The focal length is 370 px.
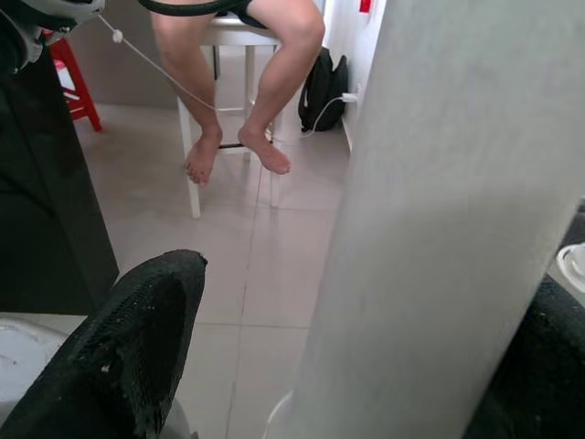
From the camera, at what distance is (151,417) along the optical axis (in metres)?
0.07

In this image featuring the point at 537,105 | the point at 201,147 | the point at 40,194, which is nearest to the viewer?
the point at 537,105

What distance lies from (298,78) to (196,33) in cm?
27.5

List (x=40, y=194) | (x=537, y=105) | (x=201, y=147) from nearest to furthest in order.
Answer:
(x=537, y=105), (x=40, y=194), (x=201, y=147)

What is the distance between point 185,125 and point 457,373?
113.6 cm

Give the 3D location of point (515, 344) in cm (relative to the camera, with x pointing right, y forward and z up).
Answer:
(4.0, 6.6, -2.2)

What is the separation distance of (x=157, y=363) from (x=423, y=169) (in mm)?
62

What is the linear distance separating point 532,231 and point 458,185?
13mm

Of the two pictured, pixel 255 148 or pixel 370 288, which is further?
pixel 255 148

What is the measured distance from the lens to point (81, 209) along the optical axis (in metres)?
0.93

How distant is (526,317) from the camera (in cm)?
6.4

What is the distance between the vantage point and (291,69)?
96.0 centimetres

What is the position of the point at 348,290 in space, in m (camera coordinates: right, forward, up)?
(0.010, 0.067, -0.013)

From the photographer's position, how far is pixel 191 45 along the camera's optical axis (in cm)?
87.6

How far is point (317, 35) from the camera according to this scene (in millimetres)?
915

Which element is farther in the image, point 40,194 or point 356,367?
point 40,194

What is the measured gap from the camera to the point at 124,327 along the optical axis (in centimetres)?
6.3

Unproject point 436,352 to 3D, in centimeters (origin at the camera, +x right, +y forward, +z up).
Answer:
(2.4, 6.1, -2.2)

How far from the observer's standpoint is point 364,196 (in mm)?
63

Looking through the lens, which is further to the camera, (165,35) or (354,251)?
(165,35)

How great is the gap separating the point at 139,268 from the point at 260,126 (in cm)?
106.4

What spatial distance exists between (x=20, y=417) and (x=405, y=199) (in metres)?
0.06

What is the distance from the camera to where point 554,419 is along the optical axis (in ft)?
0.20
